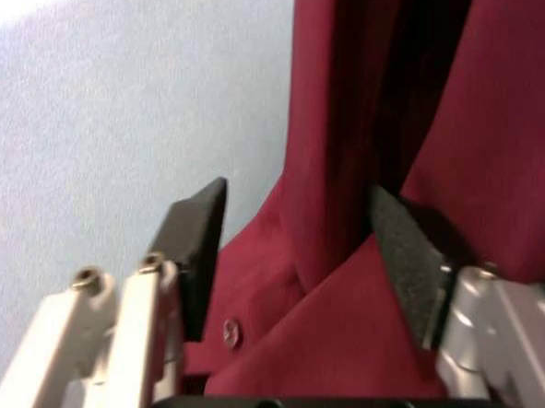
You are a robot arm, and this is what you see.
Is the spot at pixel (x=41, y=218) less than 90cm from the camera? (yes/no)
Answer:
yes
Depth of the spot at pixel (x=204, y=43) from the viewer, in cm? Roughly is fine. Just the number.
Answer:
45
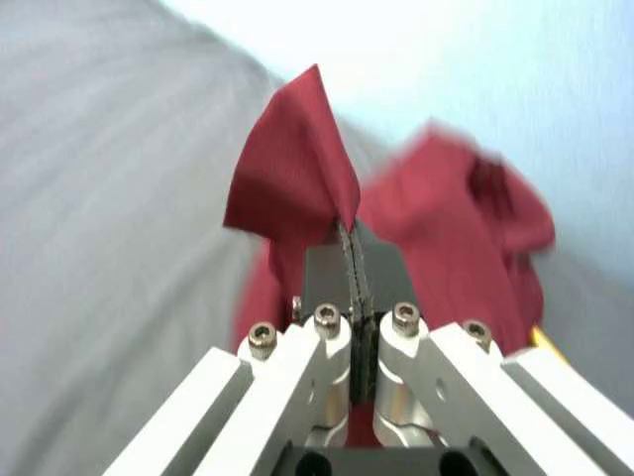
Is the red garment near (x=292, y=173) less than 40cm from the camera? (yes/no)
Answer:
yes
Depth of the spot at pixel (x=87, y=43) from the viewer, in cm? Roughly is fine. Just the number.
Answer:
75
